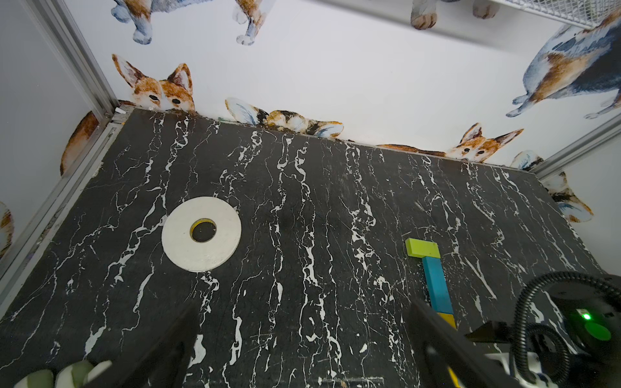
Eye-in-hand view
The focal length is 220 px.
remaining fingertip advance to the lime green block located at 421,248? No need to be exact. 26 cm
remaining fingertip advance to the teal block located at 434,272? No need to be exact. 22 cm
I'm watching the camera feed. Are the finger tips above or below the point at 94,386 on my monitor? above
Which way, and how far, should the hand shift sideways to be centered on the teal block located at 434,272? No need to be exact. right by 24 cm
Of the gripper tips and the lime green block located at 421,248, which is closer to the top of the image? the lime green block located at 421,248
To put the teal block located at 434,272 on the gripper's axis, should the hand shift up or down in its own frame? down
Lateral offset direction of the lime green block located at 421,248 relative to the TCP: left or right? right
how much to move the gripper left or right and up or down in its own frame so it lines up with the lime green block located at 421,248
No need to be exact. right by 23 cm, down by 19 cm
